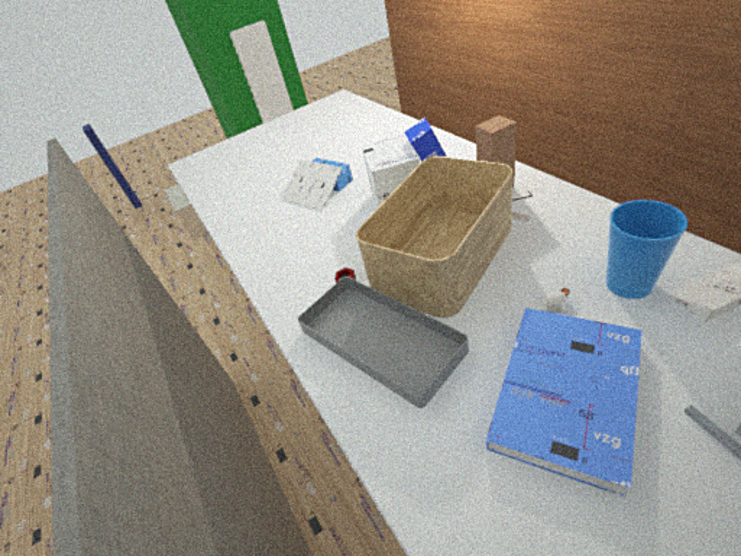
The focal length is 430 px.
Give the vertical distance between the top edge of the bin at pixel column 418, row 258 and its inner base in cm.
10.9 centimeters.
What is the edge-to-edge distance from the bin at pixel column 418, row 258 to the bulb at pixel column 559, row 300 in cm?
10.3 centimeters.
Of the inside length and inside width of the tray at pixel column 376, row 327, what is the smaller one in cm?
10.8 centimeters.
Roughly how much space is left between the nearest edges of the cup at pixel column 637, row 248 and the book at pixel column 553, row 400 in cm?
6.9 centimeters.
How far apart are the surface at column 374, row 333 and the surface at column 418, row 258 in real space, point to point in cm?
13.9 centimeters.
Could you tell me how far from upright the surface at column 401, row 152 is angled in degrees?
90°.
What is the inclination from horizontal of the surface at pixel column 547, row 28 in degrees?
90°.
